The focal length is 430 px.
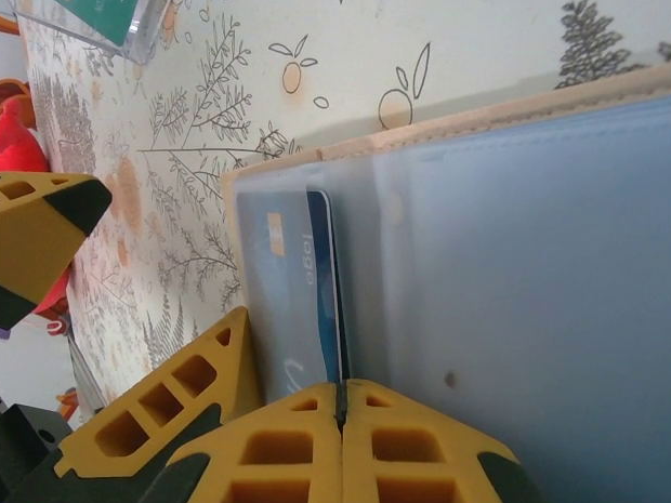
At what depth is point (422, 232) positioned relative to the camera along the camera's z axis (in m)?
0.085

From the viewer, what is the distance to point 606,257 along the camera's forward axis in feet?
0.200

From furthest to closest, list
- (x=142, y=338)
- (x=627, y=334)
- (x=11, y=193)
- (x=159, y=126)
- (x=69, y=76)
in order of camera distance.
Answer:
1. (x=69, y=76)
2. (x=142, y=338)
3. (x=159, y=126)
4. (x=11, y=193)
5. (x=627, y=334)

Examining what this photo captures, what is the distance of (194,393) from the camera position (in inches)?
4.93

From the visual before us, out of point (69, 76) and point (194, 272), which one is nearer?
point (194, 272)

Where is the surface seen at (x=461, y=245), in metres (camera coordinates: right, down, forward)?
(0.023, -0.001, 0.079)

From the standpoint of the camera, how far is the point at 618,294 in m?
0.061

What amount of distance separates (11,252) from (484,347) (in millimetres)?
181

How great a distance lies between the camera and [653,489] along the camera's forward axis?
0.063 metres

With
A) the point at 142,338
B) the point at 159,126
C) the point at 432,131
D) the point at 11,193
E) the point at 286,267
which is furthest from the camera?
the point at 142,338

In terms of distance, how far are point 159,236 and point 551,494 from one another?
20.7cm

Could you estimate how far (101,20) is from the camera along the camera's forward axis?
0.179m

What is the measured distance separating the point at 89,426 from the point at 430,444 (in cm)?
8.9

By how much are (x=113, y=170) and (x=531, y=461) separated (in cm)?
28.4

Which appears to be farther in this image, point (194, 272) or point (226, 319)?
point (194, 272)

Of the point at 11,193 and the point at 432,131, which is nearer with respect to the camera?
the point at 432,131

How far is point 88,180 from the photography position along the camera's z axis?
17.8 centimetres

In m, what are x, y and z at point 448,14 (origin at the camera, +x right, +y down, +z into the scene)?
(0.021, -0.043, 0.077)

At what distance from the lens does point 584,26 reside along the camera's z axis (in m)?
0.061

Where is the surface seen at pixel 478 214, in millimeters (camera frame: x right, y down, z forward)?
(26, -7, 76)

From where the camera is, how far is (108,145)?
0.894ft

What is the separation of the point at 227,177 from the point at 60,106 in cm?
32.2

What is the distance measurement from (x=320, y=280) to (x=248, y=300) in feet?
0.147
